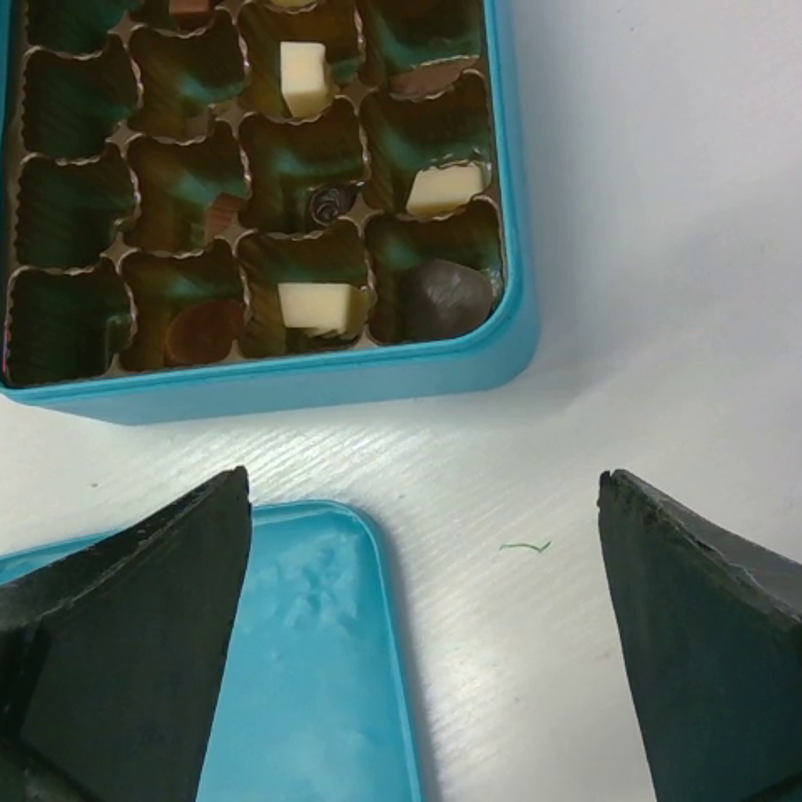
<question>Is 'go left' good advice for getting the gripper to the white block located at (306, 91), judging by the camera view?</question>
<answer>Yes.</answer>
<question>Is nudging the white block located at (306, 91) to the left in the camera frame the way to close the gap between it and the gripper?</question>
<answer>No.</answer>
